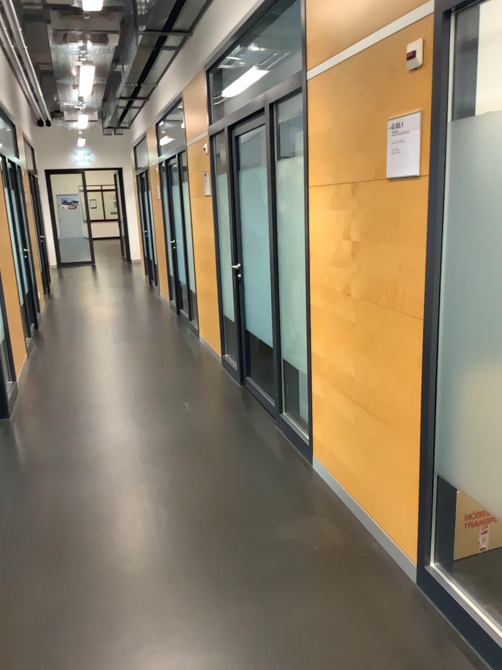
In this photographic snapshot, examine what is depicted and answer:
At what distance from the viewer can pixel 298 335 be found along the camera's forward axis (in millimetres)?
3375

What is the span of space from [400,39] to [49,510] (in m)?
2.64

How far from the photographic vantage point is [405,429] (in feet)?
7.10

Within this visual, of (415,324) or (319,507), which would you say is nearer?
(415,324)

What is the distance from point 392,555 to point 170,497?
3.84 feet

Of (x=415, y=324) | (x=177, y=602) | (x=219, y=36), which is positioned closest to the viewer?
(x=415, y=324)

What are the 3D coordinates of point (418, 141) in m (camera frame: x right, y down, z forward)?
(0.58, -0.64, 1.91)

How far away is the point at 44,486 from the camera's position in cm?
306

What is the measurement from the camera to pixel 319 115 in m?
2.54

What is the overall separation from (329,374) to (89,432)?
6.00 feet

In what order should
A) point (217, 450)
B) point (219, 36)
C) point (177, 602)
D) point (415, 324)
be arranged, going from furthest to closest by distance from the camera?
1. point (219, 36)
2. point (217, 450)
3. point (177, 602)
4. point (415, 324)

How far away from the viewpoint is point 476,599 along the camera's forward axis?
2174 mm

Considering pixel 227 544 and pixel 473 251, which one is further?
pixel 227 544

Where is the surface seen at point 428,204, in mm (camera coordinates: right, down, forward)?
(607, -419, 1884)

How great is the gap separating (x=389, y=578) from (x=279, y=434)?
145cm

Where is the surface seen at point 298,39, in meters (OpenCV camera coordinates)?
(0.26, -1.55, 2.98)

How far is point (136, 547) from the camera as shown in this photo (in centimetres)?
251

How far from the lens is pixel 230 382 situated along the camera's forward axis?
15.5ft

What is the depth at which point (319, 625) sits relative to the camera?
2014mm

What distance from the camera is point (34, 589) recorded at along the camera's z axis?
2.27 m

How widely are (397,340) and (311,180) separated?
924mm

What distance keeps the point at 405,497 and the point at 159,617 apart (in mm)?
1049
